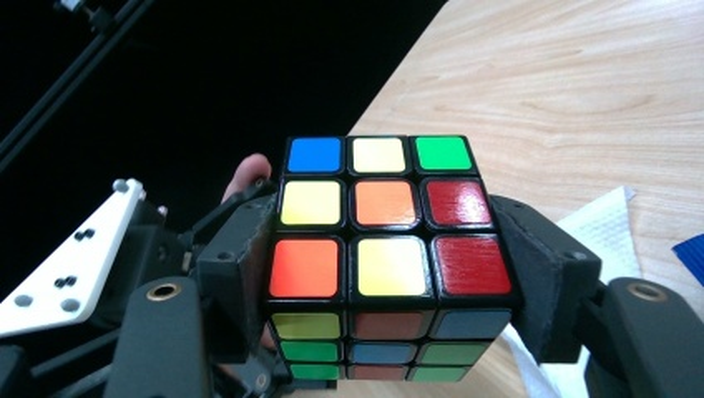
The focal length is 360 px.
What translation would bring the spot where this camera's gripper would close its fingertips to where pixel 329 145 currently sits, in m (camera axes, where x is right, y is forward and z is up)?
(-0.016, 0.006, 0.024)

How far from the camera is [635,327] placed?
0.178 ft

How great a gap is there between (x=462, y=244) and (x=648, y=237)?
0.567 feet

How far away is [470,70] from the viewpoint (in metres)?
0.419

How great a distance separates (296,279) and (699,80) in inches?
11.28

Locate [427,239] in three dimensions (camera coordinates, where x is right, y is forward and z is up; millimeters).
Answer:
(19, 89, -10)

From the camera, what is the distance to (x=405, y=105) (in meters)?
0.483

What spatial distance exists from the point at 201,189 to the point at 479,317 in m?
1.067

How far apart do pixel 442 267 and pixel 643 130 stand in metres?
0.232

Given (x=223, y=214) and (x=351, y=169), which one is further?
(x=223, y=214)

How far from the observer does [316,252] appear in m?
0.084

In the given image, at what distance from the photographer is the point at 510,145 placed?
1.002ft

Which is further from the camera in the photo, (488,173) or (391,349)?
(488,173)

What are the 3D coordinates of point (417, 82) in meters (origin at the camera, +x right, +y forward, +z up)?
(0.092, 0.498, 0.161)

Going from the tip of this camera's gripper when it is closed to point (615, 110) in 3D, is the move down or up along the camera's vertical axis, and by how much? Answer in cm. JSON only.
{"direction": "up", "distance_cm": 6.9}

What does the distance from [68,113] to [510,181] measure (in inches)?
40.38

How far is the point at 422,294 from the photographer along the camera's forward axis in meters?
0.077

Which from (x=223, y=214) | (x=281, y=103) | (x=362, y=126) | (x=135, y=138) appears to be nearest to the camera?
(x=223, y=214)

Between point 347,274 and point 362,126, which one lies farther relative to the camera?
point 362,126

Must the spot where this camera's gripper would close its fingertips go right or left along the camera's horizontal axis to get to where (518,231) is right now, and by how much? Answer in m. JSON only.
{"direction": "right", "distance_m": 0.029}

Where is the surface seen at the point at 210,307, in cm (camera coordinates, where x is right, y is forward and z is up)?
(-2.6, 6.7, -2.0)

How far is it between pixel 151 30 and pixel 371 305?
1.084m

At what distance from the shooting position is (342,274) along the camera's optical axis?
0.265 feet

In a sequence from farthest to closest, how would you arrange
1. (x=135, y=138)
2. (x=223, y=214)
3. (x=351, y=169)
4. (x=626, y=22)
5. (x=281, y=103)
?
(x=281, y=103), (x=135, y=138), (x=626, y=22), (x=223, y=214), (x=351, y=169)

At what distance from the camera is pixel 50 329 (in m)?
0.139

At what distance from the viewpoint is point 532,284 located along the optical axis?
0.074 metres

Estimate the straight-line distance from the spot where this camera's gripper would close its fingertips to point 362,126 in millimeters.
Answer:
441
